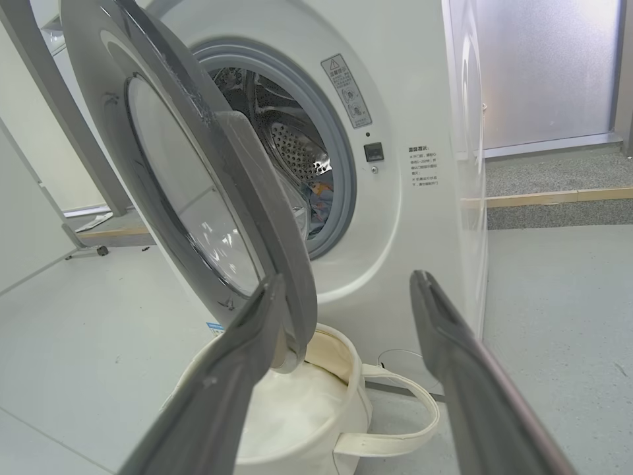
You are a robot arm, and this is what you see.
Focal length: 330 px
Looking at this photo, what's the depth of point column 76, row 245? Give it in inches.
84.9 inches
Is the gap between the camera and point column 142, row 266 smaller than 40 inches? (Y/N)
N
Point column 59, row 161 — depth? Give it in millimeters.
2299 millimeters
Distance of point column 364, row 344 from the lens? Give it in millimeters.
569 millimeters
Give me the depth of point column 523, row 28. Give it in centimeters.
96.6 centimeters
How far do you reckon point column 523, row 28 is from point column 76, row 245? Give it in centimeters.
258.8 centimeters
